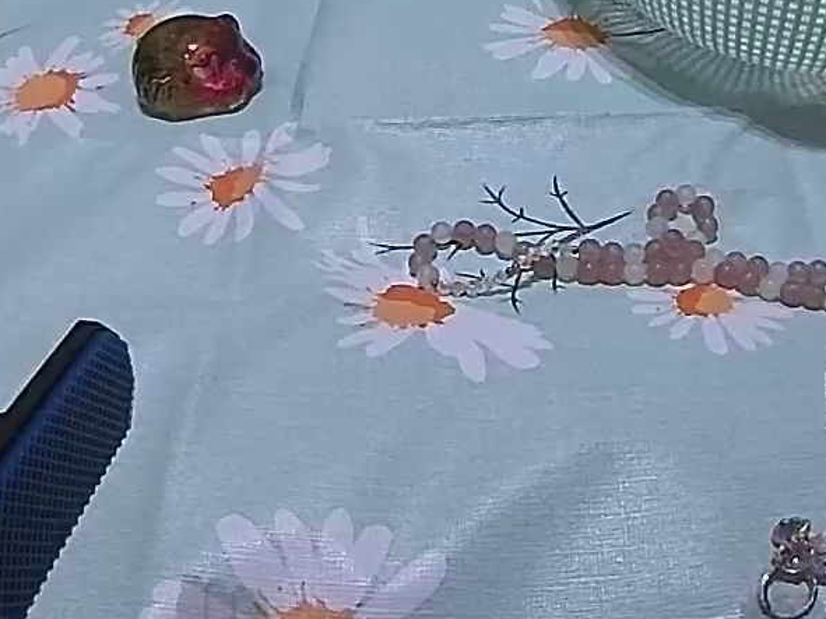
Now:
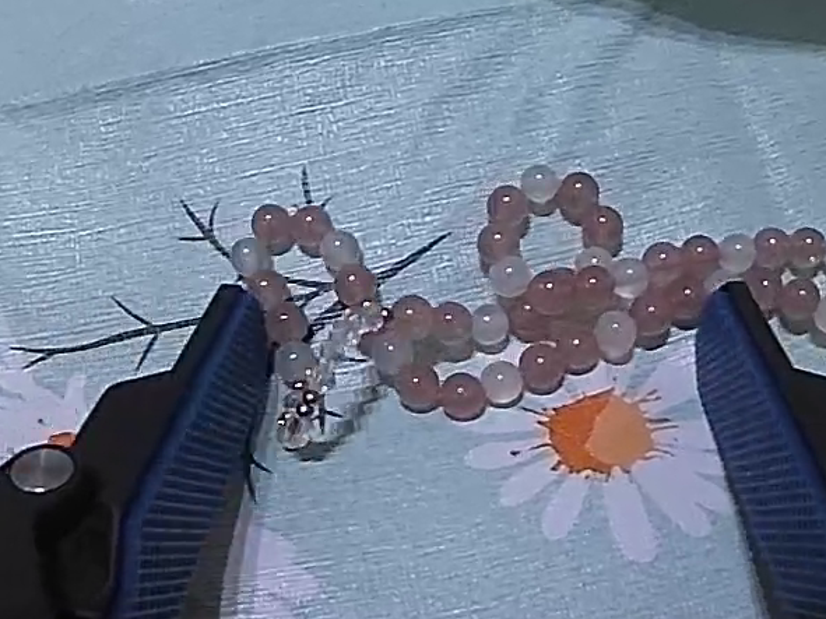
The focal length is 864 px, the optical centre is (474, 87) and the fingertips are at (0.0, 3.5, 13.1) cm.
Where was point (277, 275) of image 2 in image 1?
[537, 222]
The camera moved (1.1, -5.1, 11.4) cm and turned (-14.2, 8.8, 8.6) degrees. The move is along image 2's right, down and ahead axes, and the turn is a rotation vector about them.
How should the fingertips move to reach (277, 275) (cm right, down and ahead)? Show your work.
In image 1: (537, 222)
Lens distortion: small
With the camera's turn undone = (537, 222) rotated by (14.2, -8.8, -8.6) degrees = (407, 6)
Parallax in y = 6 - 275 = -269 px
Pixels from centre = 6 - 87 = -81 px
Depth = (focal length × move down - pixels from centre × move ahead) / parallax = (864 × (-5.1) - (-81) × 11.4) / (-269) = (-4406.4 - (-923.4)) / (-269) = -3483 / (-269) = 12.9 cm
Right of the camera ≈ -3.1 cm
Down from the camera ≈ 2.9 cm
From the fingertips = (right, down, depth) - fingertips = (-3.1, 2.9, 12.9) - (0.0, 3.5, 13.1) = (-3.1, -0.6, -0.2) cm
Is that point where the fingertips would close? maybe
